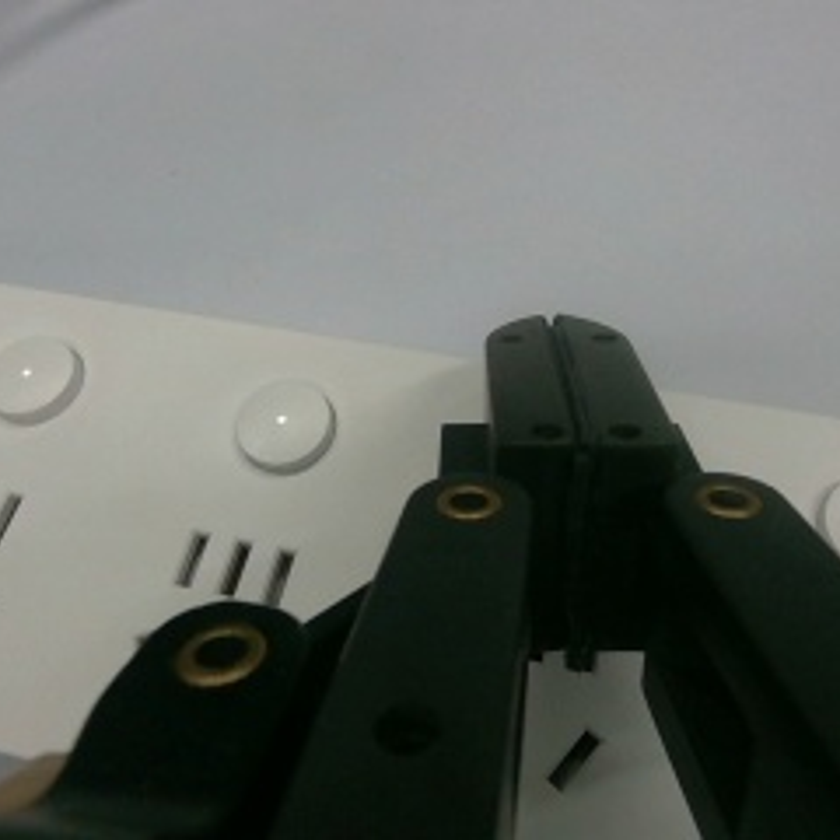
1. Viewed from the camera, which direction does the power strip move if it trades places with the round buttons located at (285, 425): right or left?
right
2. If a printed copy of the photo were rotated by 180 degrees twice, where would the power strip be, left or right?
left
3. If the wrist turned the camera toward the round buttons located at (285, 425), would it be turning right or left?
left
